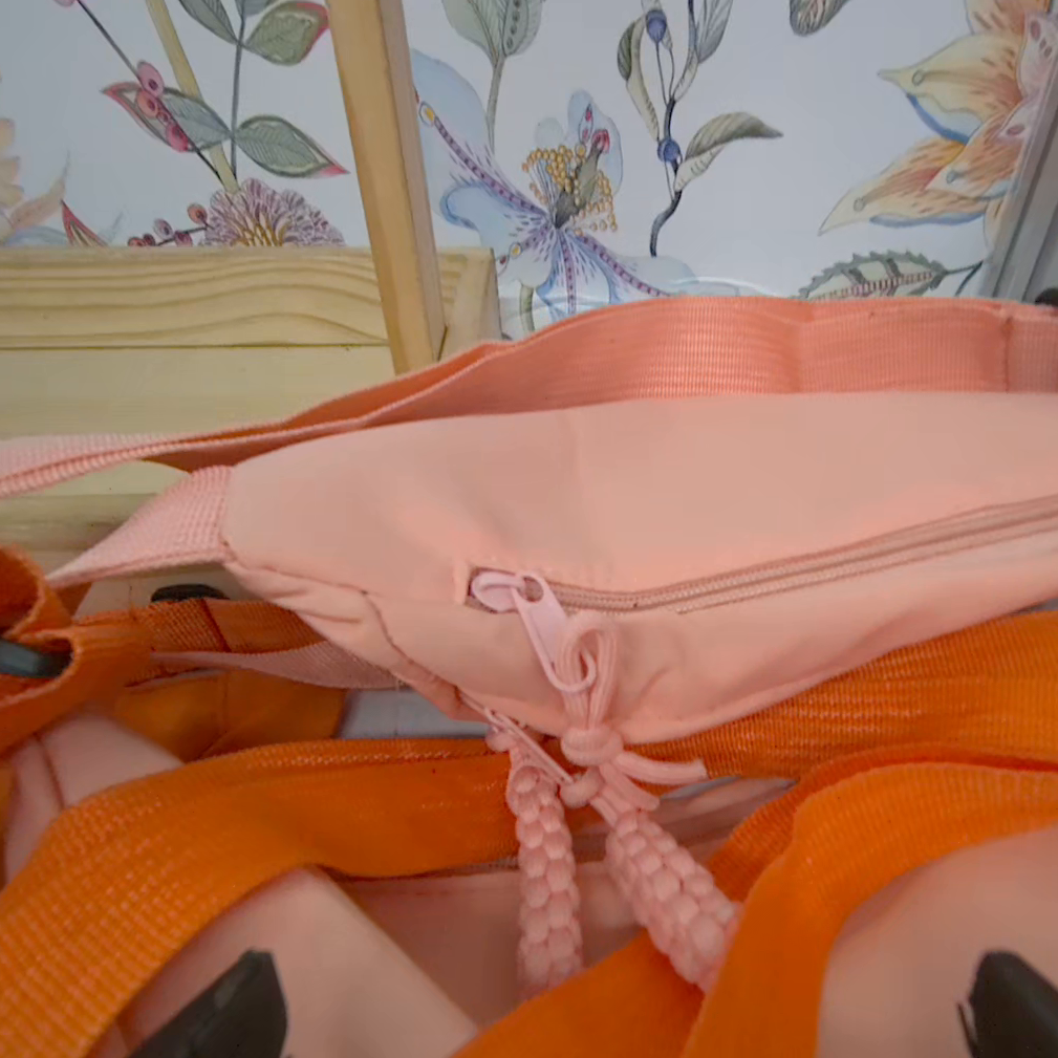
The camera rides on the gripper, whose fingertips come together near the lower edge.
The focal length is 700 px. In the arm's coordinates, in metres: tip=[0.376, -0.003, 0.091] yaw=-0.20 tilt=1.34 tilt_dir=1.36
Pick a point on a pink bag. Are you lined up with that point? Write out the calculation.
Pink bag: at (787, 505)
Where the gripper would land if it went straight down: (626, 1053)
Error right in the picture: about 0.040 m
Error up in the picture: about 0.112 m
Picture right, in the arm's axes = (cos(yaw), sin(yaw)) = (cos(-0.20), sin(-0.20)) = (0.980, -0.199)
Picture up, in the arm's axes = (-sin(yaw), cos(yaw)) = (0.199, 0.980)
Move = error right * picture right + error up * picture up = 0.040 * (0.980, -0.199) + 0.112 * (0.199, 0.980) = (0.061, 0.102) m
Target = tip + move = (0.376, -0.003) + (0.061, 0.102) = (0.437, 0.099) m
Distance to move = sqrt(0.061^2 + 0.102^2) = 0.119 m
Lined up (within 0.02 m)? 0.119 >= 0.02, so no
